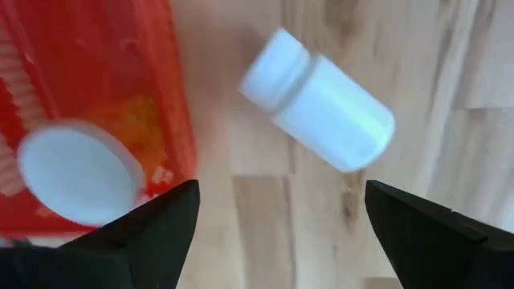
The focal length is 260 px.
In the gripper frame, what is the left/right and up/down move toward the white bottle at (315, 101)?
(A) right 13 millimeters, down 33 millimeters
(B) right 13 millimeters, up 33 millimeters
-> (B) right 13 millimeters, up 33 millimeters
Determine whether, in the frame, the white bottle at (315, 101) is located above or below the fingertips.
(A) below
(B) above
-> (B) above
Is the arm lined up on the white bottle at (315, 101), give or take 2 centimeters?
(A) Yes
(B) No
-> (B) No
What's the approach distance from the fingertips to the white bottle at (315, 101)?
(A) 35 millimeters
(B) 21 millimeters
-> (B) 21 millimeters
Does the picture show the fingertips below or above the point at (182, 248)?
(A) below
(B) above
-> (B) above
